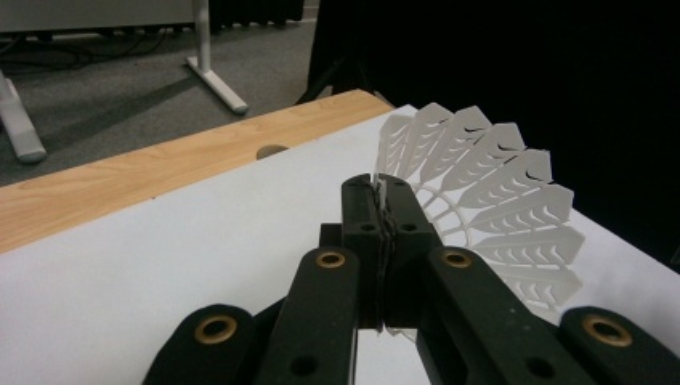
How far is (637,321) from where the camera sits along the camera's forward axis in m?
0.334

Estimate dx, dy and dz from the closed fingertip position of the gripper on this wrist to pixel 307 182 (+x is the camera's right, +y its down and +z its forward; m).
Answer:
(-0.045, -0.020, 0.263)

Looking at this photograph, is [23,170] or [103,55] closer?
[23,170]

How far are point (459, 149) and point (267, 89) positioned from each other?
171.9 cm

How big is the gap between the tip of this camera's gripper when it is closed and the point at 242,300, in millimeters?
186

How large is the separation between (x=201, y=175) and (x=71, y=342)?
0.197 metres

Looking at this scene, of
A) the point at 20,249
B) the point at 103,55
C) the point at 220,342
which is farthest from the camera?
the point at 103,55

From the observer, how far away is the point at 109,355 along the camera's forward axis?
217mm

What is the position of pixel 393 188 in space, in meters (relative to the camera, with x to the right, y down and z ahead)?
(0.016, -0.002, 0.107)

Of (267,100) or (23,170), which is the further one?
(267,100)

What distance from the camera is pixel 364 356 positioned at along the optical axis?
25.2 centimetres

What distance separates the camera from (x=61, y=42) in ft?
5.401

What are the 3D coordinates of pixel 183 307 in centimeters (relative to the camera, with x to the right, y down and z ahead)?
(-11.2, 8.2, 24.9)

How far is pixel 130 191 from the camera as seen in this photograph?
341 mm

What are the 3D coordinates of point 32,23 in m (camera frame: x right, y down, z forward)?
(-1.078, -0.597, 1.217)

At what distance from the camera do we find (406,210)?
0.090 meters

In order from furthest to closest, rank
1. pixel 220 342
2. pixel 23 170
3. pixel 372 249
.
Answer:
pixel 23 170 > pixel 372 249 > pixel 220 342

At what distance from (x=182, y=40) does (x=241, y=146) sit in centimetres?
184.2

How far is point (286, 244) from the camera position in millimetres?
310

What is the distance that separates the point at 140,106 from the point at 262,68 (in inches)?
27.34

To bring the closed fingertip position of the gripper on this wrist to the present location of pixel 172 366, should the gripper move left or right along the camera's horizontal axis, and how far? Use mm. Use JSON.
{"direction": "left", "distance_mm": 33}

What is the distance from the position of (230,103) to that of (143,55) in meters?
0.608

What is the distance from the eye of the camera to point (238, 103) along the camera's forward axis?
4.969ft

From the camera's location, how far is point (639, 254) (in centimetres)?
40.7

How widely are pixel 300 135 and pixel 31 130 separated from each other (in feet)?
3.892

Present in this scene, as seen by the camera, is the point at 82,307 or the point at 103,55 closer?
the point at 82,307

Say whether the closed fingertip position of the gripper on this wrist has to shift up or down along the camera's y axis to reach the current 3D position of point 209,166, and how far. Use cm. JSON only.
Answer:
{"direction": "up", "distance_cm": 3.8}
